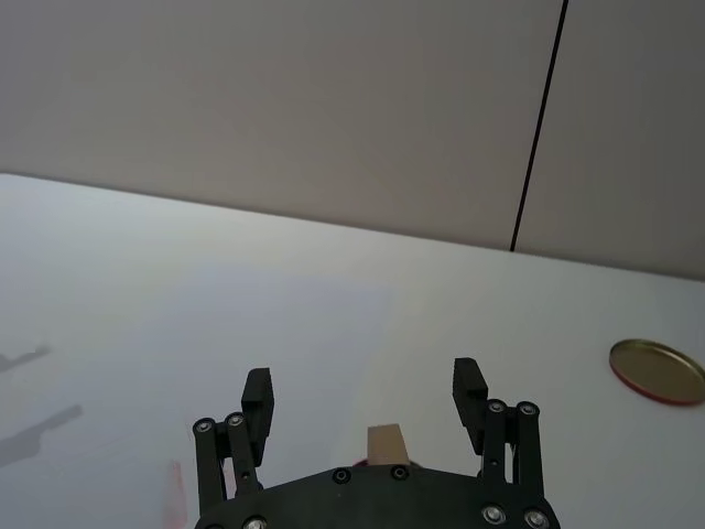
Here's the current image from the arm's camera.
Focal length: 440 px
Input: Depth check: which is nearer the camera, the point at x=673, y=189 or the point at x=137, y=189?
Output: The point at x=673, y=189
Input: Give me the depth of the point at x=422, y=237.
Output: 51.8 centimeters
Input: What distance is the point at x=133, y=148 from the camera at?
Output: 57.2 centimeters
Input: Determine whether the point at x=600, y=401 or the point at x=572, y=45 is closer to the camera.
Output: The point at x=600, y=401
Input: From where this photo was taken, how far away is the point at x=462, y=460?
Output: 27.2 centimeters
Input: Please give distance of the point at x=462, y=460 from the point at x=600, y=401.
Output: 12.1 centimeters
